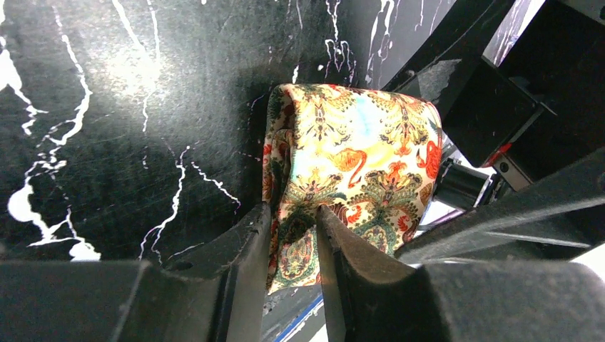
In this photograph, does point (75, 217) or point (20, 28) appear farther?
point (75, 217)

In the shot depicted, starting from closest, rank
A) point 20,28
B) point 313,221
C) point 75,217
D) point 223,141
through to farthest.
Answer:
point 20,28 → point 75,217 → point 223,141 → point 313,221

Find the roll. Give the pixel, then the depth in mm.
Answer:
(343, 172), 126 mm

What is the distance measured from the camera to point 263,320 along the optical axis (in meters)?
0.211

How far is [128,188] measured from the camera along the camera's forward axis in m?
0.096

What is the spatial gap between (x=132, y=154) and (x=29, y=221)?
0.098ft

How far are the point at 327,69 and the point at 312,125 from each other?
5.1cm

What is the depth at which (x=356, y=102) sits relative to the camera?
12.1 centimetres

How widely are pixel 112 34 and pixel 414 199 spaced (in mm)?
131

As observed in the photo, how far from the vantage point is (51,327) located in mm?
29

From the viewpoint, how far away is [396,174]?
0.136 metres

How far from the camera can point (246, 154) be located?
0.131m

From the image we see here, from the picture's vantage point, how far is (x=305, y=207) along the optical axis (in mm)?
133

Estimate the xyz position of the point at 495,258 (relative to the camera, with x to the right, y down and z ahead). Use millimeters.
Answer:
(94, 40, 144)

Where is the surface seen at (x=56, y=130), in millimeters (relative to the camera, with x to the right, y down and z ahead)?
(-59, -11, 75)

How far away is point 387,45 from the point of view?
7.42 inches

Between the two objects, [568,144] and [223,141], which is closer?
[223,141]
